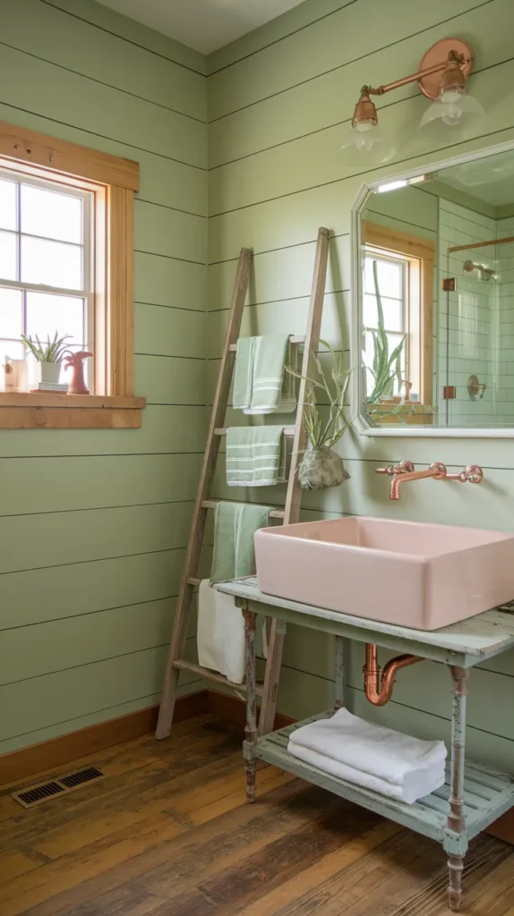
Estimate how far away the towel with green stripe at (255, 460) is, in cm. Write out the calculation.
Edges: (255, 426), (255, 487)
Physical span ~ 21.6 cm
Apparent span = 487 - 426 = 61 px
Focal length ~ 740 px
Distance = focal length * physical span / apparent span = 740 * 21.6 / 61 = 262.0 cm
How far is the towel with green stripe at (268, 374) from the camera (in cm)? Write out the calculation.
Edges: (264, 335), (264, 414)
Physical span ~ 27.9 cm
Apparent span = 414 - 335 = 79 px
Distance = focal length * physical span / apparent span = 740 * 27.9 / 79 = 261.3 cm
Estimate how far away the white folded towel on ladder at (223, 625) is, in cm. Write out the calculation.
Edges: (208, 579), (208, 669)
Physical span ~ 32.1 cm
Apparent span = 669 - 579 = 90 px
Distance = focal length * physical span / apparent span = 740 * 32.1 / 90 = 263.9 cm
